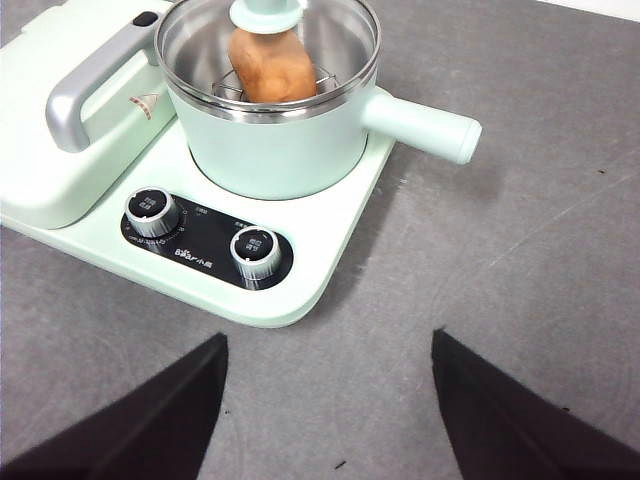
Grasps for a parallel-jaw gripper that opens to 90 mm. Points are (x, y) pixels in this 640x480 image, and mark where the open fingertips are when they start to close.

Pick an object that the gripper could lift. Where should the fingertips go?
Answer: [[136, 186], [175, 253]]

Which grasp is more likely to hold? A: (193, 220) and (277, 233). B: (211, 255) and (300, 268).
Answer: B

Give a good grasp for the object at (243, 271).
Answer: [[218, 265], [294, 249]]

